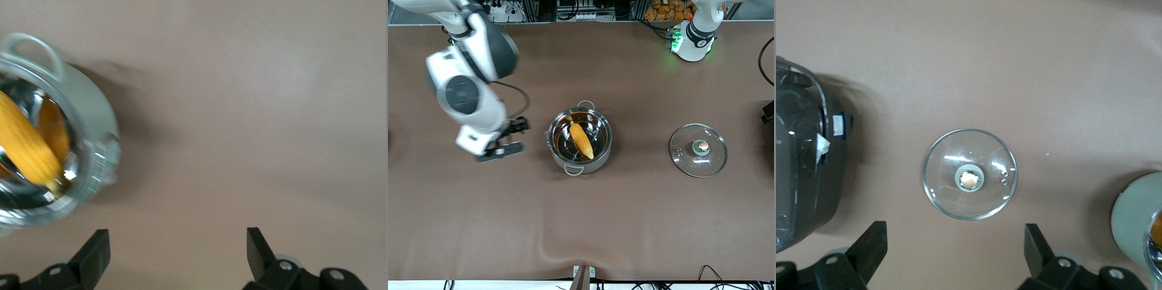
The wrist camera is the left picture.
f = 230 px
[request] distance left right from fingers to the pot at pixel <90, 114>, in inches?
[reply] 5.2 left
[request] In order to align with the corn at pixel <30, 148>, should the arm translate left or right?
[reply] left
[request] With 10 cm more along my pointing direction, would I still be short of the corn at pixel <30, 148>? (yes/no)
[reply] Yes.
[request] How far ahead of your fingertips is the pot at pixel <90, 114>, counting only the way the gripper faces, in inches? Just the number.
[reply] 6.9
